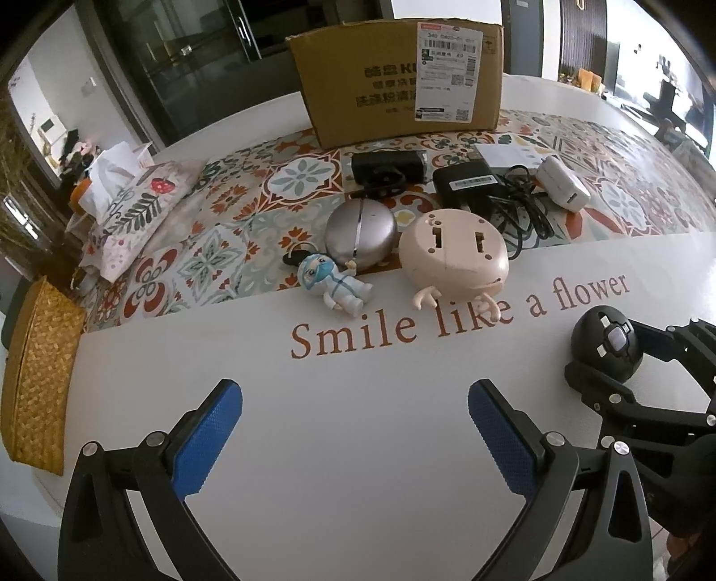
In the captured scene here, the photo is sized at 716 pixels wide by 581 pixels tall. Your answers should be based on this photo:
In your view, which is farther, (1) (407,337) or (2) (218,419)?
(1) (407,337)

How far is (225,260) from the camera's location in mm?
235

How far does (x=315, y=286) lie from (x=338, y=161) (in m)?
0.18

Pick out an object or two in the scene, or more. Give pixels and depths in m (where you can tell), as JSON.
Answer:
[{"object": "woven basket", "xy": [36, 385]}, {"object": "floral tissue pouch", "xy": [134, 206], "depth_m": 0.259}, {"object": "small masked figurine", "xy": [334, 284], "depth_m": 0.173}, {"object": "pink round toy", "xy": [452, 255], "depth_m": 0.145}, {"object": "silver round case", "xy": [360, 233], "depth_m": 0.181}]

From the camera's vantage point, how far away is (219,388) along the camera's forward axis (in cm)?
10.0

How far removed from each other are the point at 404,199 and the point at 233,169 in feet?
0.85

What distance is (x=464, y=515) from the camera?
4.29 inches

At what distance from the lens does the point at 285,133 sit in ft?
1.19

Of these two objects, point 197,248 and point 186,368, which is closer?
point 186,368

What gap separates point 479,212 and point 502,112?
0.29 metres

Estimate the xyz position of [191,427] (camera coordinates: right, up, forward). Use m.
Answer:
(-0.054, -0.041, 0.073)

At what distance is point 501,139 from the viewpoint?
26.4 cm

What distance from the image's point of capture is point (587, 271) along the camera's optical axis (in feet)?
0.53

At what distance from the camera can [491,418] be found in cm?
8.9

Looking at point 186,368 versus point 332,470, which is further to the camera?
point 186,368

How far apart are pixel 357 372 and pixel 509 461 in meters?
0.11

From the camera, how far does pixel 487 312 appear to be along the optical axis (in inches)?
6.48

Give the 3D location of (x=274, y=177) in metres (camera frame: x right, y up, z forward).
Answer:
(-0.093, 0.146, 0.285)
